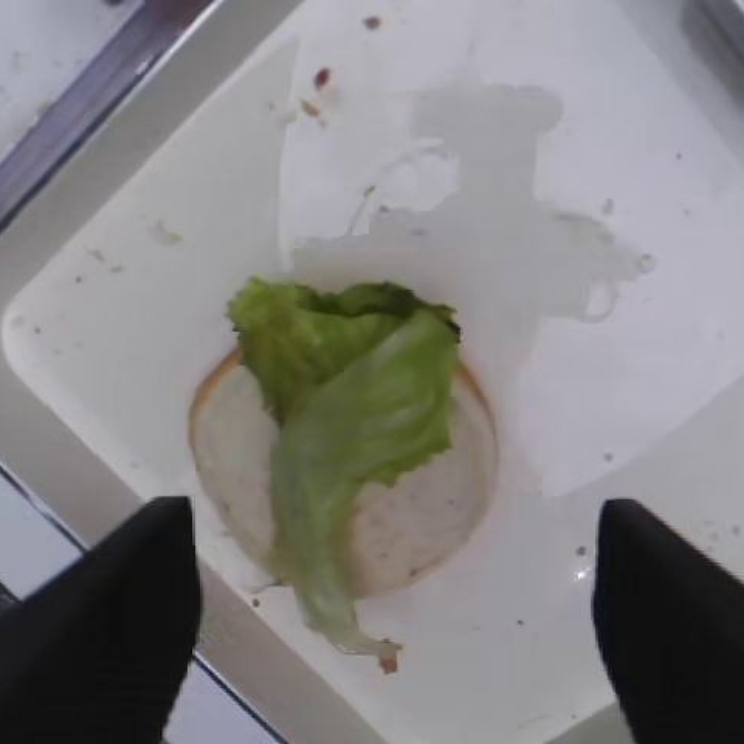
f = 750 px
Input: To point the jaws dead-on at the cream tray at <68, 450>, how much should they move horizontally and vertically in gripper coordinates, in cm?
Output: You'd move 10.7 centimeters to the left and 4.8 centimeters down.
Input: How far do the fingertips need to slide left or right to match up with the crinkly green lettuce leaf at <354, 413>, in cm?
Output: My estimate is 1.1 centimeters to the left.
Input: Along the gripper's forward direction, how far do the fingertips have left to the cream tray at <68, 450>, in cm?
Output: Approx. 12.1 centimeters.
